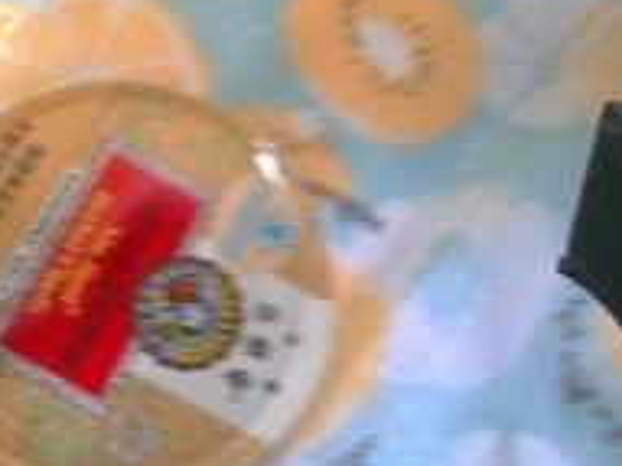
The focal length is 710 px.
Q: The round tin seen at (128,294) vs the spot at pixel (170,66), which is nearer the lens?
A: the round tin seen at (128,294)
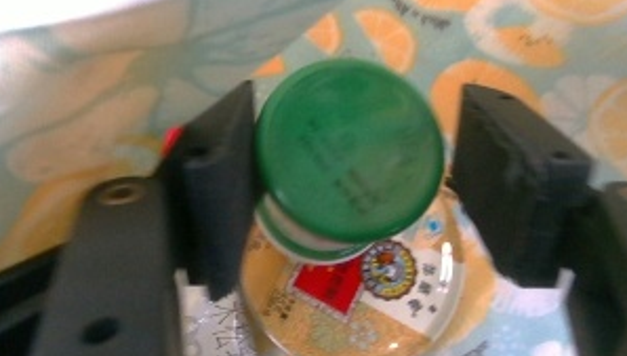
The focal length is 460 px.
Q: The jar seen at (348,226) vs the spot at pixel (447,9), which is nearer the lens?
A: the jar seen at (348,226)
